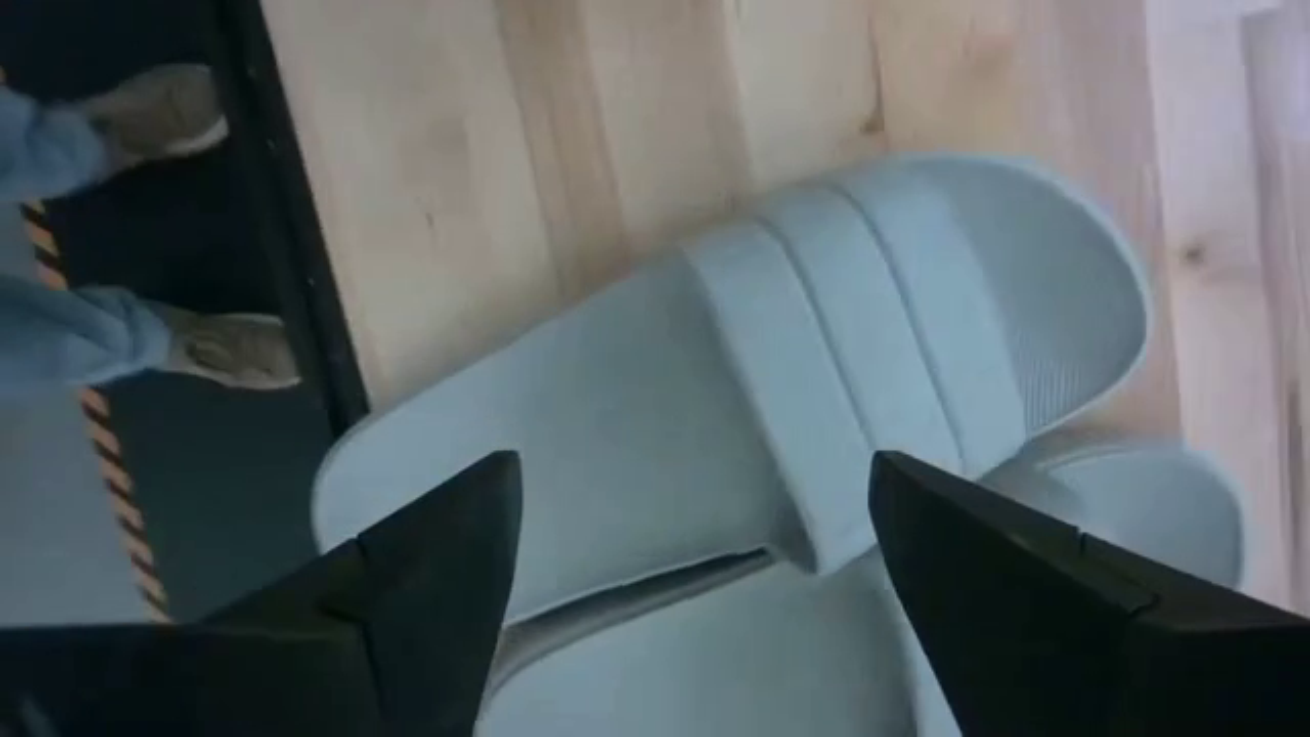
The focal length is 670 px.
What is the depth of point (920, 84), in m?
0.214
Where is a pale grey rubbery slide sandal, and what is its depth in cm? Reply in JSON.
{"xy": [907, 314], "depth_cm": 17.2}
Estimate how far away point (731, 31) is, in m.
0.210
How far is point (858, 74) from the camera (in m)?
0.213
